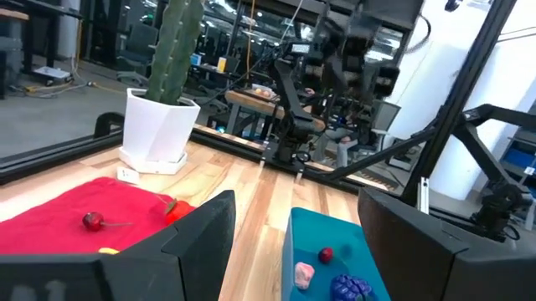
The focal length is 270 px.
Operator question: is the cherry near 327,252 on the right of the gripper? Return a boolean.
True
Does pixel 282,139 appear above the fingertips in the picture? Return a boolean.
True
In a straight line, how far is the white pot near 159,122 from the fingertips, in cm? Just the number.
44.4
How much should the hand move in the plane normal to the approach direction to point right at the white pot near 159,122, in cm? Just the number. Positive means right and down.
-21.4, 6.0
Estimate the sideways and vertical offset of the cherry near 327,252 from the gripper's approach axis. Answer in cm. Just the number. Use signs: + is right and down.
7.7, 23.6
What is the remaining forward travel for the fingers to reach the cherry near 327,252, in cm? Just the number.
25.0
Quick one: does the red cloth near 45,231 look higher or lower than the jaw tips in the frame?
Lower
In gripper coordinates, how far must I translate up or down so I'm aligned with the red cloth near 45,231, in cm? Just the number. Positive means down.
13.9
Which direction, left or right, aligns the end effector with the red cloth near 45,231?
left
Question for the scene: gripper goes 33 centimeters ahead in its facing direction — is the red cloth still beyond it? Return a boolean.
False
